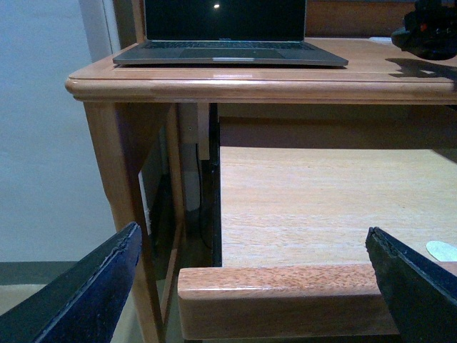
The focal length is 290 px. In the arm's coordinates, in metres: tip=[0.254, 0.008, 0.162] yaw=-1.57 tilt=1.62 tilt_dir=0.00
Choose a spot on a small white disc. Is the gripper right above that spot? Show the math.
Small white disc: pixel (443, 250)
Where the gripper would land: below the image
Error right in the image ~ 0.145 m
Error up in the image ~ 0.071 m
Image right, in the arm's axes = (cos(yaw), sin(yaw)) = (cos(-1.57), sin(-1.57)) = (0.001, -1.000)
Image up, in the arm's axes = (-sin(yaw), cos(yaw)) = (1.000, 0.001)
Move = error right * image right + error up * image up = 0.145 * (0.001, -1.000) + 0.071 * (1.000, 0.001) = (0.071, -0.145) m
Goal = tip + move = (0.254, 0.008) + (0.071, -0.145) = (0.325, -0.137) m
Length of the move = sqrt(0.071**2 + (-0.145)**2) = 0.161 m
Lined up (within 0.02 m)? 0.161 >= 0.02, so no
